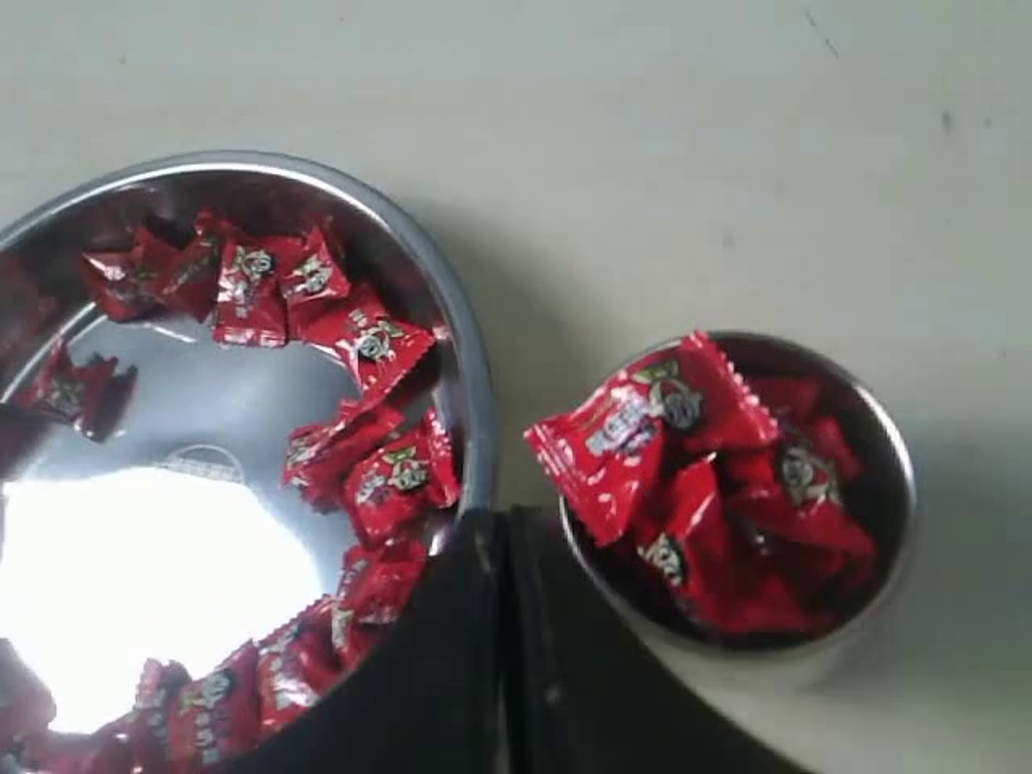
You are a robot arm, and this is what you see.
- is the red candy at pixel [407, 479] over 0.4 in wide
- yes
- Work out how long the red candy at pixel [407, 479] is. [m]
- Best guess, 0.036 m.
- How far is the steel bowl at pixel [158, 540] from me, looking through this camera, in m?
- It's about 0.264 m away.
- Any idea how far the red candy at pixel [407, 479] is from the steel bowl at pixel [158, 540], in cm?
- About 9.5 cm.
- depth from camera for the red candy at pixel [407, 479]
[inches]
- I'd estimate 9.2 in.
